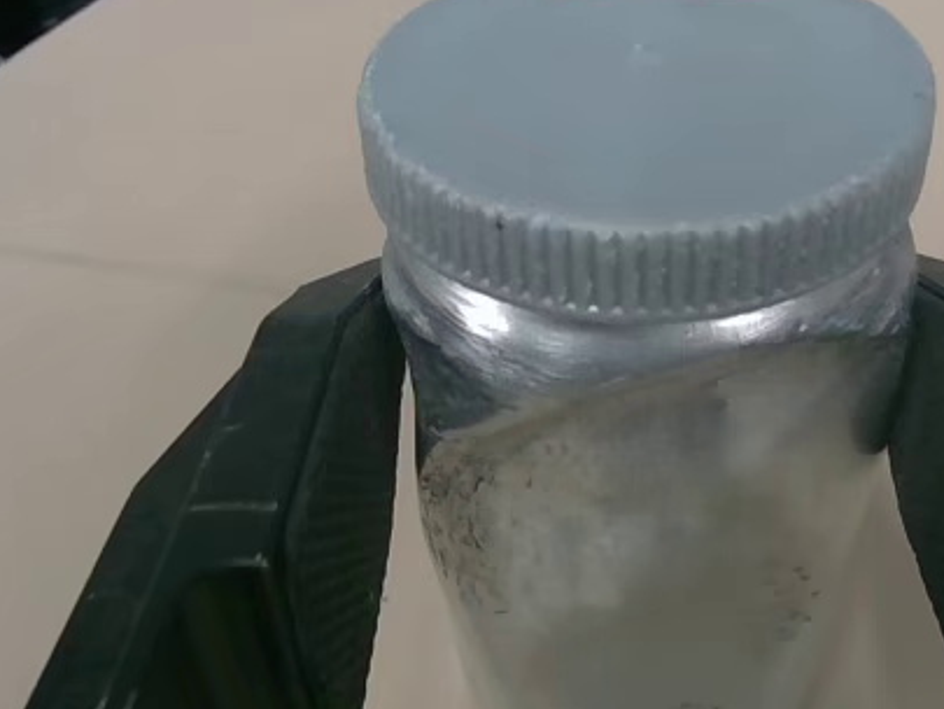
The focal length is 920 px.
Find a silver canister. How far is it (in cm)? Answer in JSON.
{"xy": [646, 166], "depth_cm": 7.0}
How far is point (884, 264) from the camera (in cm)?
7.6
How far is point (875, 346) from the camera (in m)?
0.079
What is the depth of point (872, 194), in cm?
6.8
